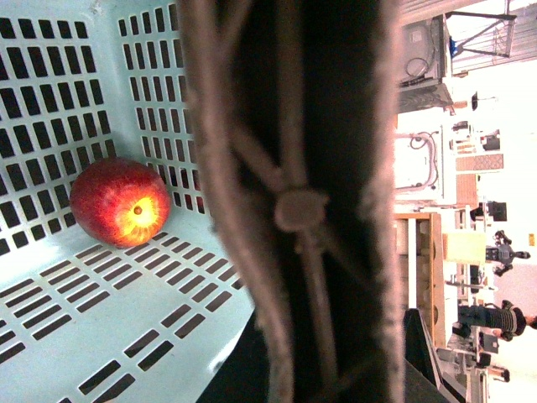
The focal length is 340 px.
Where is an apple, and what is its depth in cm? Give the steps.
Position in the image: (119, 201)
Edge pixels: (100, 240), (139, 163)
Apparent size = √((139 − 100)² + (240 − 163)²) = 86 px
Physical size ≈ 7.4 cm
Depth = focal length × physical size / apparent size = 340 × 7.4 / 86 = 29.3 cm
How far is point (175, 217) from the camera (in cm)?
33.6
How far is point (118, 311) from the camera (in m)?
0.247
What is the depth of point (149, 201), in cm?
29.2
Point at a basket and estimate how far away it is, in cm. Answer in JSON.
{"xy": [109, 319], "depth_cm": 24.1}
